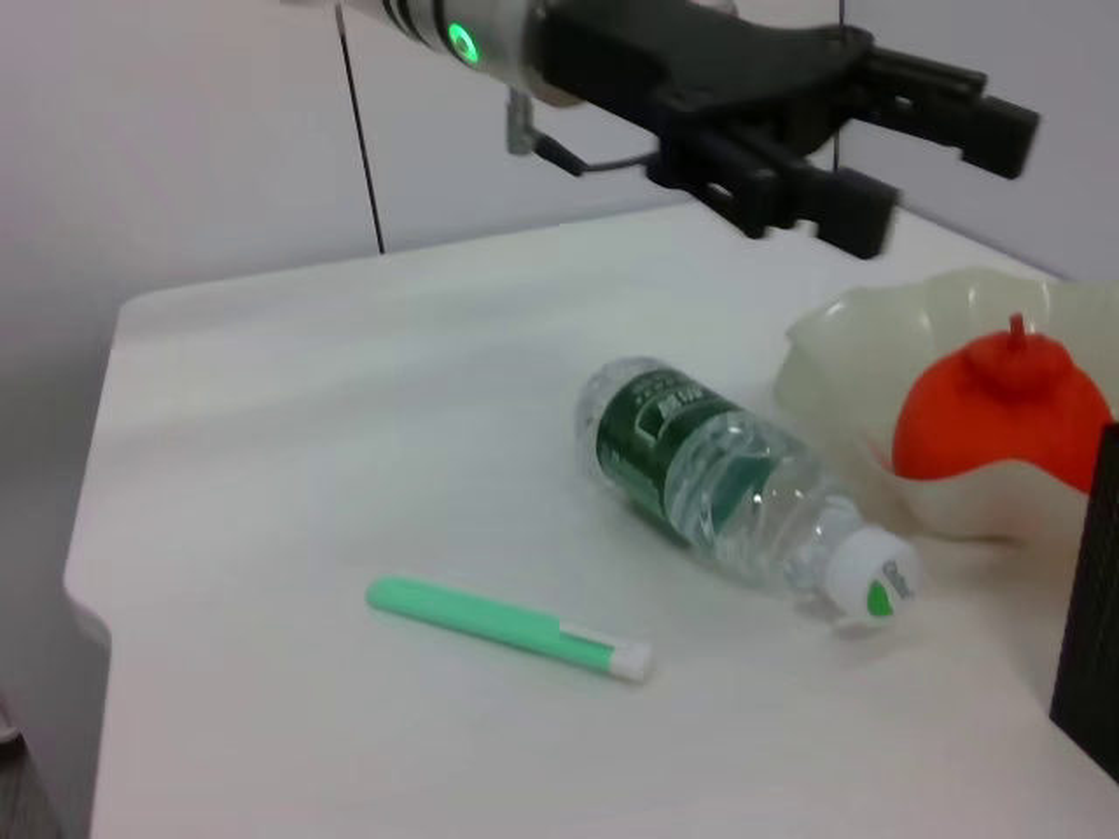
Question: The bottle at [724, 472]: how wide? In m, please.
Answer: 0.061 m or so.

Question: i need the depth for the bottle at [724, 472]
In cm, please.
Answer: The bottle at [724, 472] sits about 41.0 cm away.

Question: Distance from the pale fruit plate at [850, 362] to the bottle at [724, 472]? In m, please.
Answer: About 0.138 m.

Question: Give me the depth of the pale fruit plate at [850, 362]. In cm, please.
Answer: It's roughly 51.4 cm from the lens.

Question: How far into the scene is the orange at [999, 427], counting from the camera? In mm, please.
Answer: Approximately 431 mm.

